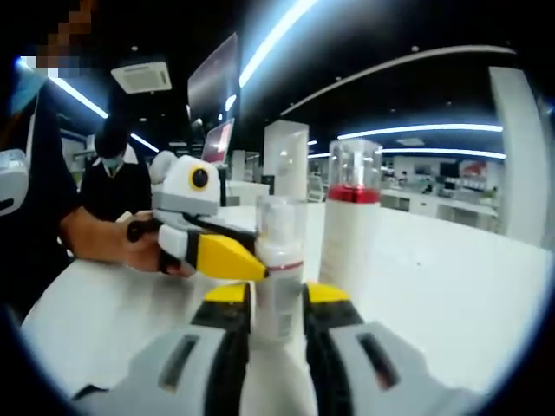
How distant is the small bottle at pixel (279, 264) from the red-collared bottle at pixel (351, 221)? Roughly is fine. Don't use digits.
six centimetres
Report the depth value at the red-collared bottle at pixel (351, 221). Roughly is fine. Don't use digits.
thirteen centimetres
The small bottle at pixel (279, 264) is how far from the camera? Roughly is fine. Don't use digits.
ten centimetres
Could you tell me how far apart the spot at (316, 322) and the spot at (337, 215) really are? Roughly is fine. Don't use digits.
eight centimetres
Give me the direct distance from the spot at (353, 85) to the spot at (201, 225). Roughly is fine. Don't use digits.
three hundred seventy-six centimetres
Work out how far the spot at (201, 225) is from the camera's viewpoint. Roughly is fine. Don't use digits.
eighteen centimetres
